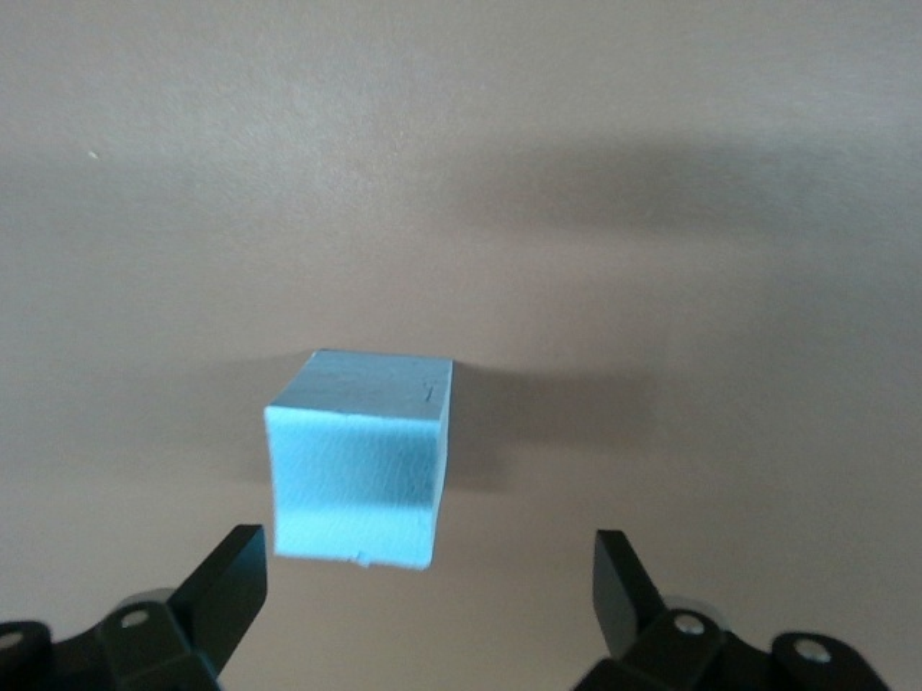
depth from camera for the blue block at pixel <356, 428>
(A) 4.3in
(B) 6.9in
B
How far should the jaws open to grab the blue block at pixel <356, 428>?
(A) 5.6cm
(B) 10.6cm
A
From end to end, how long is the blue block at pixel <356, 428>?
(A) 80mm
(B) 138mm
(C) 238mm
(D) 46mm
A
